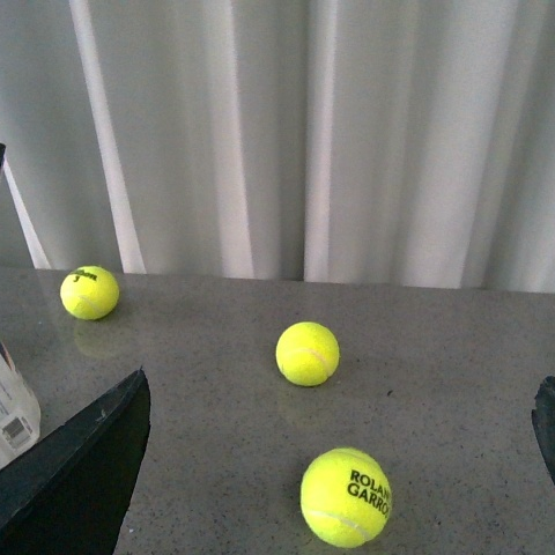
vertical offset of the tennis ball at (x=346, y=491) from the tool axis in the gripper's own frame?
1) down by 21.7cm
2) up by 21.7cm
1
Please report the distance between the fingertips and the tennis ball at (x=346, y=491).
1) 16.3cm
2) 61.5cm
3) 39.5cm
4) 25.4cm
4
